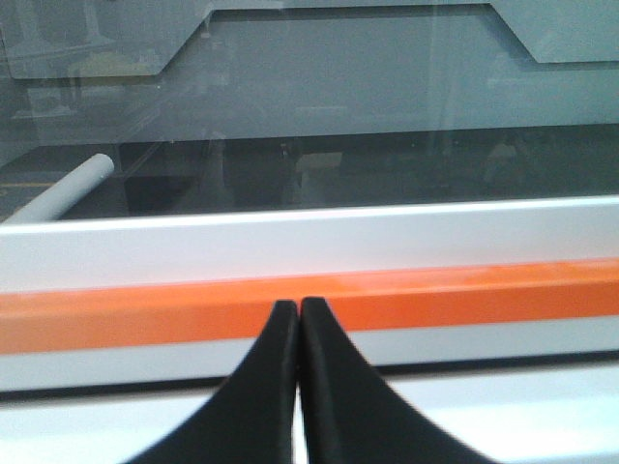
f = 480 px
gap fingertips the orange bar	15.1 centimeters.
